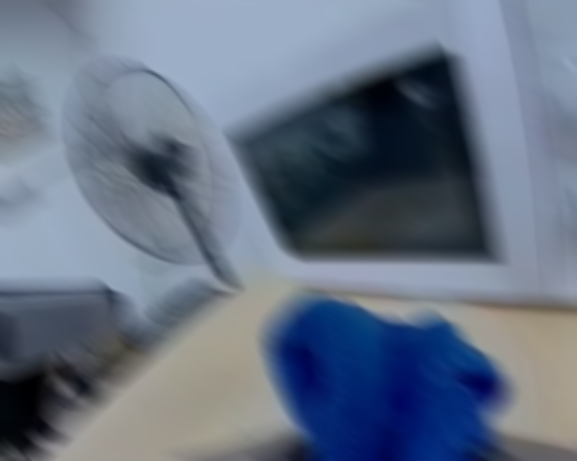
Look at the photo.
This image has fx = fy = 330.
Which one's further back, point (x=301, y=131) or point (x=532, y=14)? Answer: Point (x=301, y=131) is further.
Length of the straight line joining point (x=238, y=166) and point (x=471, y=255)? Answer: It comes to 290 mm.
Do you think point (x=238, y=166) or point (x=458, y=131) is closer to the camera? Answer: That would be point (x=458, y=131).
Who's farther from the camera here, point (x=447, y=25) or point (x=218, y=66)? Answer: The farther one is point (x=218, y=66).
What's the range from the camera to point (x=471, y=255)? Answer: 249 mm or so.
